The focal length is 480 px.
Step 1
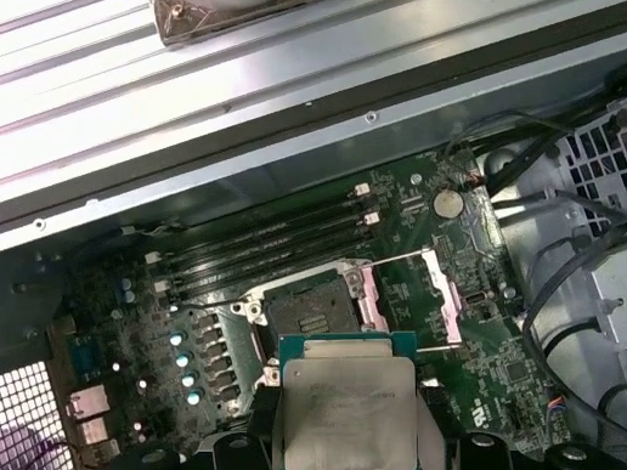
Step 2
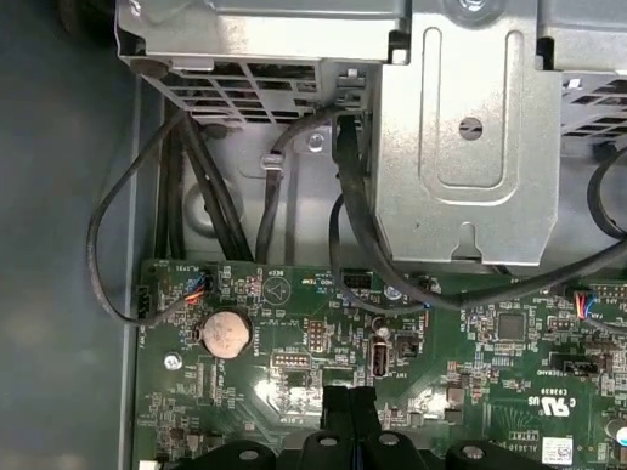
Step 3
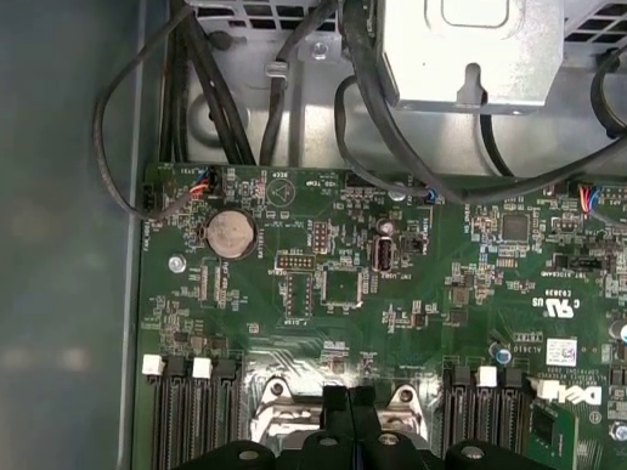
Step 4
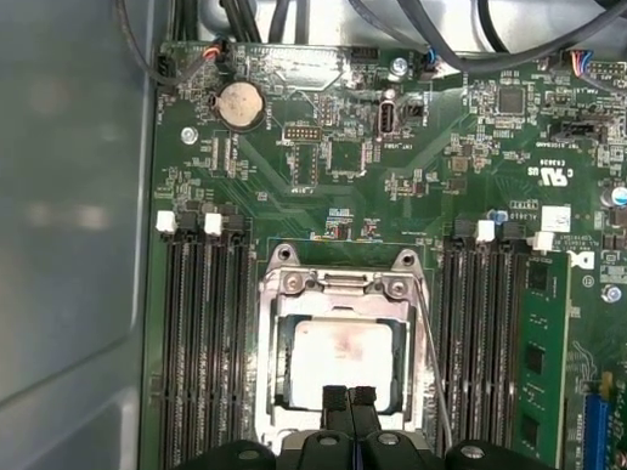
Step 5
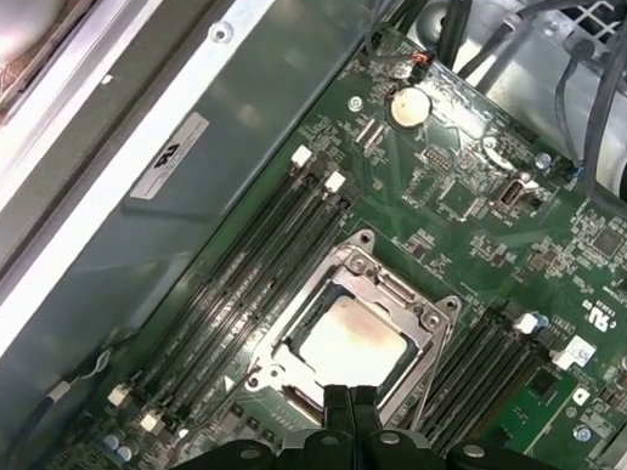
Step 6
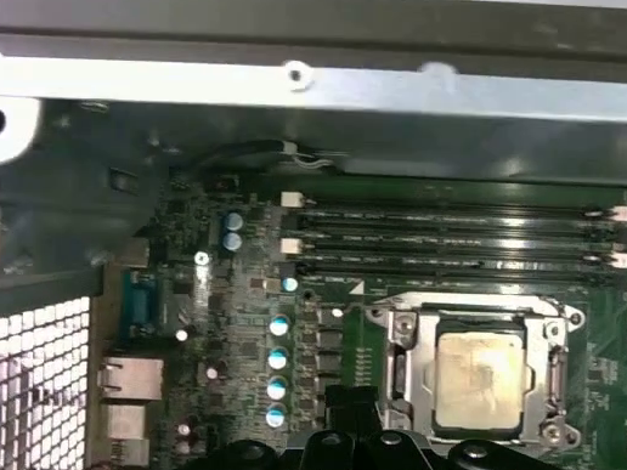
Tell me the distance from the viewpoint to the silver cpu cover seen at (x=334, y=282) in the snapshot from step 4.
Approximately 8.4 in.
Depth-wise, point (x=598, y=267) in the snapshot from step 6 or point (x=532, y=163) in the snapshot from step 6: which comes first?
Going with point (x=532, y=163) in the snapshot from step 6.
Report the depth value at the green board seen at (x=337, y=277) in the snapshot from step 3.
Roughly 8.3 in from the viewpoint.
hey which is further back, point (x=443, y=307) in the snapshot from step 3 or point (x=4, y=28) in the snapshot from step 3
The farther one is point (x=443, y=307) in the snapshot from step 3.
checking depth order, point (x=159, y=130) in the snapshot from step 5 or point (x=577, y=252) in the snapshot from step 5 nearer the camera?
I'd say point (x=159, y=130) in the snapshot from step 5.
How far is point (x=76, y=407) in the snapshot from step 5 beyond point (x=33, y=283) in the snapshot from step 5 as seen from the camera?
Point (x=76, y=407) in the snapshot from step 5 is farther by 5.7 in.
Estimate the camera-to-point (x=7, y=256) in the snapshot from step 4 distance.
5.1 in.
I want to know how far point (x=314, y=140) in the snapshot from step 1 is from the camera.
Somewhere near 7.4 in.
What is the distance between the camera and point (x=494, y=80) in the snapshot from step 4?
It's 8.5 in away.
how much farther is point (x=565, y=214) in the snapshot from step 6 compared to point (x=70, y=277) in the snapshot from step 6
Close to 2.0 in.
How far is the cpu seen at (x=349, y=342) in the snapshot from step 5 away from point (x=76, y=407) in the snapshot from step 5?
They're about 5.6 in apart.
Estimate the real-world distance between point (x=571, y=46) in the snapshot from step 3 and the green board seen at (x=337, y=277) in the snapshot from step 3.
About 5.9 in, straight-line.
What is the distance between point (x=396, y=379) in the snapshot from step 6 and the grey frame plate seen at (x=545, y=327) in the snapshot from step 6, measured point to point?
I get 2.9 in.
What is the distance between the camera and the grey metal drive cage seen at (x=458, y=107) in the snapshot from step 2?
Looks like 5.0 in.
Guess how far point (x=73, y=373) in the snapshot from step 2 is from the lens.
6.6 in from the camera.
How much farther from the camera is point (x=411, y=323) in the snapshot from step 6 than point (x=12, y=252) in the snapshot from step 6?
4.3 in more distance.
